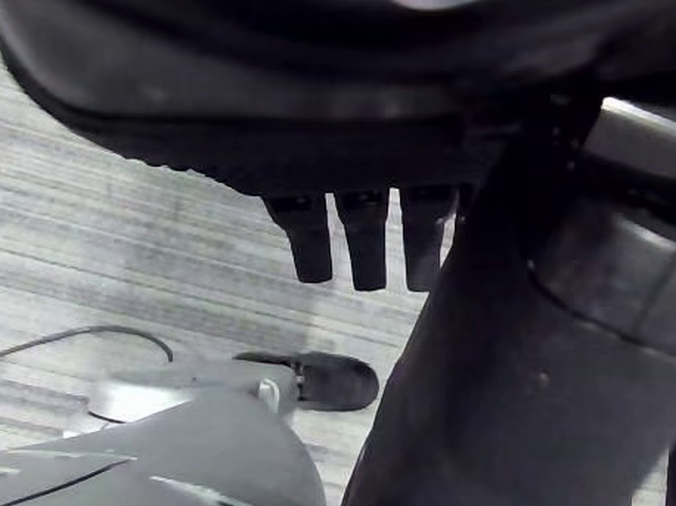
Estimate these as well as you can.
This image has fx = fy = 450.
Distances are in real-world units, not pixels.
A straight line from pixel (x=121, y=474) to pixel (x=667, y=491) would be 77.6 centimeters long.
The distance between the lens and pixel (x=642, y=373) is 5.1 centimeters.
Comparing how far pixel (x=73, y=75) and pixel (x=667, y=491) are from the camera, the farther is pixel (x=667, y=491).
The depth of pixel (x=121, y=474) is 14.4 centimeters.
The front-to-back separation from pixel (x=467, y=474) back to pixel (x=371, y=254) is 9.1 centimeters.
